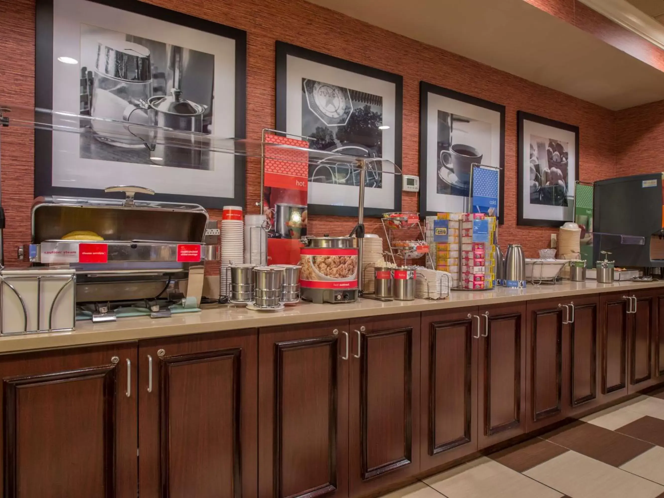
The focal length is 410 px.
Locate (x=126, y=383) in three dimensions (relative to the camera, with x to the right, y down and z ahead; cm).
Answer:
(-64, 42, 129)

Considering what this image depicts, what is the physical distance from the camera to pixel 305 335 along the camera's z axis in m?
1.61

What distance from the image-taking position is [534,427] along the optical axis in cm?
239

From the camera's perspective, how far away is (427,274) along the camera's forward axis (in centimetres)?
210

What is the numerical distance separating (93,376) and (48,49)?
136 cm

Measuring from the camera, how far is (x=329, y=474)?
1669 millimetres

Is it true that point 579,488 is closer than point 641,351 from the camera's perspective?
Yes

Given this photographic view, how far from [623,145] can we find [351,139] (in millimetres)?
3344

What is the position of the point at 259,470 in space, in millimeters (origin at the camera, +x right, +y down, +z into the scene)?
(-264, 808, 1512)

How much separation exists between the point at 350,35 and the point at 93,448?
7.97ft

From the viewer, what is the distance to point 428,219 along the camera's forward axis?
8.76 ft

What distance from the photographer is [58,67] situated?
1.73m

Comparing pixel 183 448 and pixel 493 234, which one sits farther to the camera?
pixel 493 234

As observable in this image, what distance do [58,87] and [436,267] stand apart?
212cm

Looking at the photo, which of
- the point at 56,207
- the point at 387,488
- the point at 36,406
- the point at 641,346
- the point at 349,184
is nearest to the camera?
the point at 36,406

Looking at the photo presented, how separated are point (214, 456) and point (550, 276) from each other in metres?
2.55

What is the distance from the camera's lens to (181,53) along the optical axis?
1998 mm

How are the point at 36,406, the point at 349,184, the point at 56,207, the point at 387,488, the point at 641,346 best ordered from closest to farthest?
the point at 36,406
the point at 56,207
the point at 387,488
the point at 349,184
the point at 641,346

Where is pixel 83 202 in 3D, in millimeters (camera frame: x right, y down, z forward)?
(-889, -166, 1492)

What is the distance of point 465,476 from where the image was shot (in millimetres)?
2069

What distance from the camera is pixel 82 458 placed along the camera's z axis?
1.23m

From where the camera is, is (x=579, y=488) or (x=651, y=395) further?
(x=651, y=395)

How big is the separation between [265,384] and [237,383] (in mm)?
110
